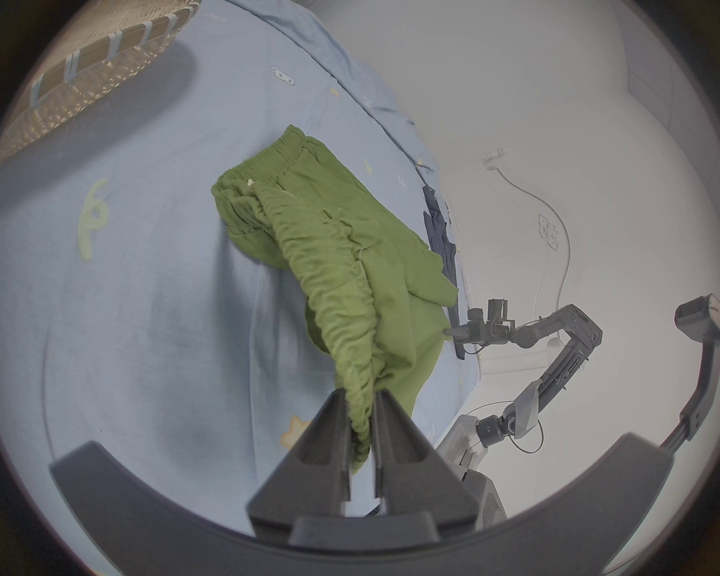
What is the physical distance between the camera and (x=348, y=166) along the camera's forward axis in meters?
0.296

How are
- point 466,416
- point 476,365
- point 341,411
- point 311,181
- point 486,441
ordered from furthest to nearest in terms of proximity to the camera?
point 476,365, point 466,416, point 486,441, point 311,181, point 341,411

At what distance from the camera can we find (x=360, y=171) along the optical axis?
32.5 centimetres

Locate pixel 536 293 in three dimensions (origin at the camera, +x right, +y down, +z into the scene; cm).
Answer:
(88.7, 2.8, 77.0)

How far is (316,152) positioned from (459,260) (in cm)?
108.4

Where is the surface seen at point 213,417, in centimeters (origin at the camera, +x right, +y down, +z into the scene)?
(-9.2, 8.2, 9.0)

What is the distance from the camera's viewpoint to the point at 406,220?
1.501 feet

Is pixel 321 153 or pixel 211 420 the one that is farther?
pixel 321 153

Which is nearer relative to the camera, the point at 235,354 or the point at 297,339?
the point at 235,354

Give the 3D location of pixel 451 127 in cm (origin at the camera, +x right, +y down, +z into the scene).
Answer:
(82.9, -145.5, 134.1)

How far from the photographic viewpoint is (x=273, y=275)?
0.505 feet

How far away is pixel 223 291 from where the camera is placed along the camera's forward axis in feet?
0.387

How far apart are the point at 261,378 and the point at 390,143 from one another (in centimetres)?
73.0

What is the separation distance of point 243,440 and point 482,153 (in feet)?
5.879

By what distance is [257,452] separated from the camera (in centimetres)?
10.2

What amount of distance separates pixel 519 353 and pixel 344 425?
43.11 inches

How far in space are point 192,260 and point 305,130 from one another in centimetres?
24.0

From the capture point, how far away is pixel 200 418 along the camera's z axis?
83 mm

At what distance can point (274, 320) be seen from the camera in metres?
0.145

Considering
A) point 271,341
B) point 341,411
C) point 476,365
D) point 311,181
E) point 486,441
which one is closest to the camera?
point 341,411

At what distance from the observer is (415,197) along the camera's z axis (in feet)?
1.991

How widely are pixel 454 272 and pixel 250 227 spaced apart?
831 mm
